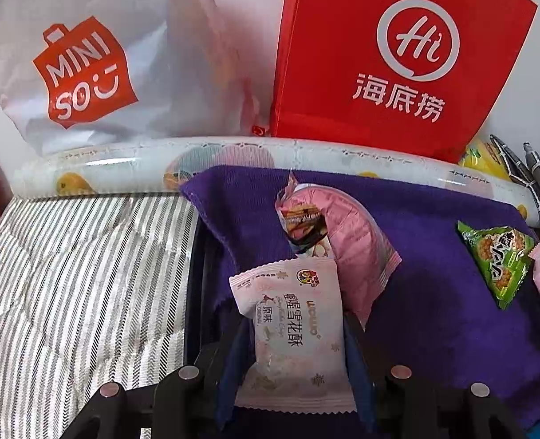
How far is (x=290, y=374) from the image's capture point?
0.307 feet

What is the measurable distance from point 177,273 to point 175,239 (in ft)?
0.10

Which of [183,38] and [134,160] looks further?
[134,160]

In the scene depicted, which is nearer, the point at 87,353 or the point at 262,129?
the point at 87,353

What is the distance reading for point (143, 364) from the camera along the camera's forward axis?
0.403 ft

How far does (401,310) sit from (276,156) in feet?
0.45

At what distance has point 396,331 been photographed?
0.14 metres

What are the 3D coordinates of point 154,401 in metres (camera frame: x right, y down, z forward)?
(-0.032, 0.047, 0.056)

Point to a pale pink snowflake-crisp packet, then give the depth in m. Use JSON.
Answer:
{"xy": [290, 298], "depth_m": 0.108}

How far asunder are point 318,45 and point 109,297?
0.24 metres

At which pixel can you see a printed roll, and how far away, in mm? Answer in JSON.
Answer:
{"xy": [121, 160], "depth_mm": 186}

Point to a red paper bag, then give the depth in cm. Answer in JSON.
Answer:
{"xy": [388, 54], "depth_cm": 19.1}

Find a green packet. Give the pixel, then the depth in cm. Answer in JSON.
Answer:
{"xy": [496, 254], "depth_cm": 16.8}

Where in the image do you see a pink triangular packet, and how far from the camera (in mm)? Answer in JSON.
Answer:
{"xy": [352, 231], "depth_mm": 136}

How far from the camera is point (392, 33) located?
17.6cm

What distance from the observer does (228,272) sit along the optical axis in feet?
0.48

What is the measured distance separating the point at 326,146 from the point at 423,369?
0.18 m

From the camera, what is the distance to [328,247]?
0.14m

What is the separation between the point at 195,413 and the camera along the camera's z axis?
0.188ft

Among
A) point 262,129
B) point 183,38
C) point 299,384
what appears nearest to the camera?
point 299,384

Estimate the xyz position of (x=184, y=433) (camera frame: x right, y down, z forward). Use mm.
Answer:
(-21, 48, 46)

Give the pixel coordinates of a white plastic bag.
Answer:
(99,54)

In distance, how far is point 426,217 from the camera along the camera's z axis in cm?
21.6
